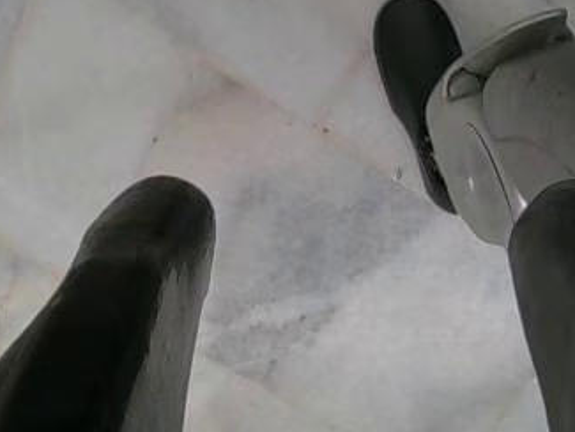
Seen from the camera, of pixel [214, 420] and pixel [441, 46] the further one is pixel [214, 420].
The range from the camera to the pale marble floor at [7, 121] is 62.8cm.
As the crow flies, pixel [206, 135] to the pale marble floor at [7, 121] is 17.7cm.
Pixel [206, 135] sits 62.2cm from the camera.
